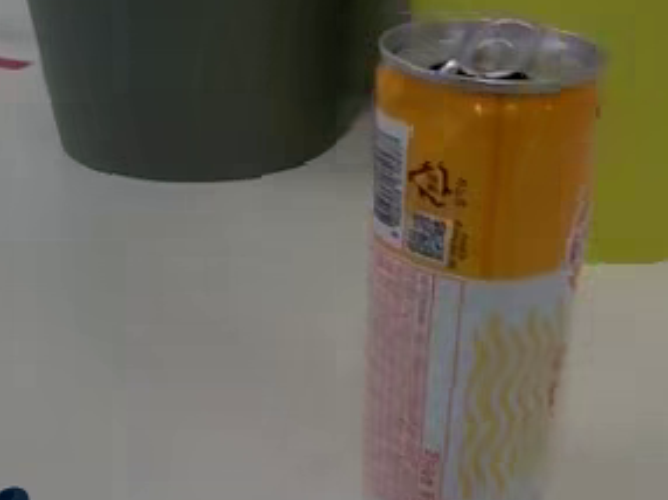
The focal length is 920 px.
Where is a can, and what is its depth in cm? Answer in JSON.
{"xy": [479, 162], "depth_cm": 19.1}
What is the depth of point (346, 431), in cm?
29.3
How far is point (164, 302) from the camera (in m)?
0.357
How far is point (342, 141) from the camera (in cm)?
51.3
